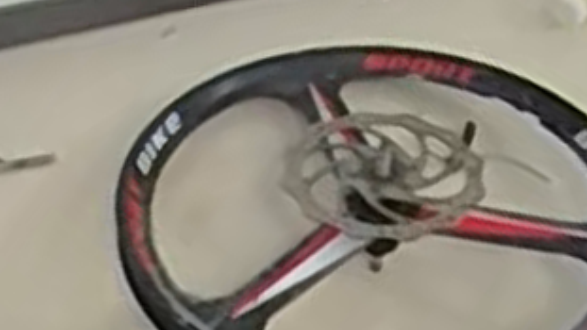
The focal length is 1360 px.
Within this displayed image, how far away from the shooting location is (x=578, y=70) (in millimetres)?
1324

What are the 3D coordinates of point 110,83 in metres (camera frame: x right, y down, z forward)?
(-0.160, -0.071, 1.180)

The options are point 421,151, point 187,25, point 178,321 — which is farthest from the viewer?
point 187,25

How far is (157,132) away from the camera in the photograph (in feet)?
3.754

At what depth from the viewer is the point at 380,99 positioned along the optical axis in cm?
119.7

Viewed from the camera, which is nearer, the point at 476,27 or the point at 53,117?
the point at 53,117

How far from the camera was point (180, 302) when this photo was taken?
98.4cm

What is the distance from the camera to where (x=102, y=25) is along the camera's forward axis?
1.210 meters

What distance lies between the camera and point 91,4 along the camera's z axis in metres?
1.205

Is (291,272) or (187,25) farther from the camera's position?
(187,25)

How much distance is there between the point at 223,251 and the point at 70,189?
0.139 meters

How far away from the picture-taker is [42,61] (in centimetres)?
118.3

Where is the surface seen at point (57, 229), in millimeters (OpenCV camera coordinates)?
(-196, 53, 1119)

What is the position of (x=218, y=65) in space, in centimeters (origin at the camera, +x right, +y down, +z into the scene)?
(-6.8, -9.0, 121.8)

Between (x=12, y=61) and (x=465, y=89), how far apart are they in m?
0.404

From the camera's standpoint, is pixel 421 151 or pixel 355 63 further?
pixel 355 63

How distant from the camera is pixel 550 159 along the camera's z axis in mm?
1193

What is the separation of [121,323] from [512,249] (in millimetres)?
324

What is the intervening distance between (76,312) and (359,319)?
26.6 cm

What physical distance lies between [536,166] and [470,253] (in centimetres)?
11.3

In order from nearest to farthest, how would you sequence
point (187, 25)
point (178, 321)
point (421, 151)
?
point (178, 321) < point (421, 151) < point (187, 25)

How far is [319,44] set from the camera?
124.3 centimetres

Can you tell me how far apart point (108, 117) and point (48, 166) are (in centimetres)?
6.8
